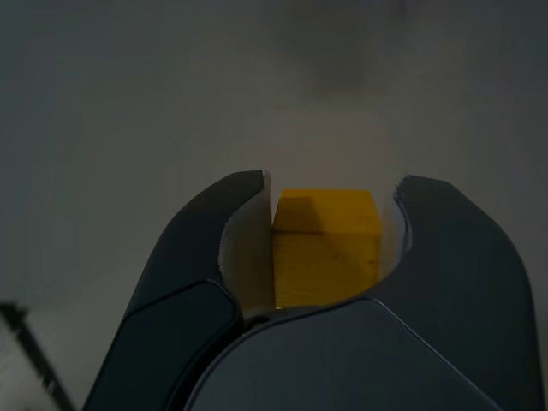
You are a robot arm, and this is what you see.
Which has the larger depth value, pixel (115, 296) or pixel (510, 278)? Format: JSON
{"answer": "pixel (115, 296)"}
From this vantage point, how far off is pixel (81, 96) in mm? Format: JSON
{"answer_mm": 185}
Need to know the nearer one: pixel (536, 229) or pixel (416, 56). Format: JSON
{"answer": "pixel (416, 56)"}
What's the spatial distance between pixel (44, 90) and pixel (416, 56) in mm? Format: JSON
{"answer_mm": 200}
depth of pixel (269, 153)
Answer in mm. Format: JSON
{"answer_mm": 189}
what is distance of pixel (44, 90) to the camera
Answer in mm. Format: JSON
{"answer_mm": 186}
